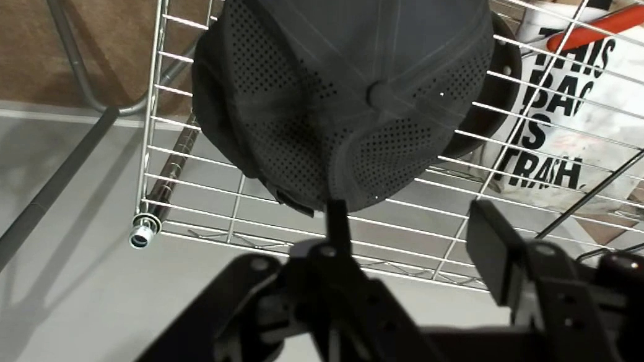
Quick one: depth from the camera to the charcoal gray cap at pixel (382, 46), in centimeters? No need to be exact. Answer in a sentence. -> Looking through the camera, the charcoal gray cap at pixel (382, 46) is about 24 centimeters away.
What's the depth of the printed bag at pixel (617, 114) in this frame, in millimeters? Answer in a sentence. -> In camera coordinates, the printed bag at pixel (617, 114) has a depth of 719 millimeters.
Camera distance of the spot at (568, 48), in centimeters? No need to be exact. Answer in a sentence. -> The camera sees the spot at (568, 48) at a depth of 64 centimeters.
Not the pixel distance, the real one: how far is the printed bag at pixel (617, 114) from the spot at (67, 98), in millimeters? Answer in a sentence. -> A string stretched from the printed bag at pixel (617, 114) to the spot at (67, 98) would measure 1414 millimeters.
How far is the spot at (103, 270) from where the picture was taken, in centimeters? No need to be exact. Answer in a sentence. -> In this image, the depth of the spot at (103, 270) is roughly 84 centimeters.
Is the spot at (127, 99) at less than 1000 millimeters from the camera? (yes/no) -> No.
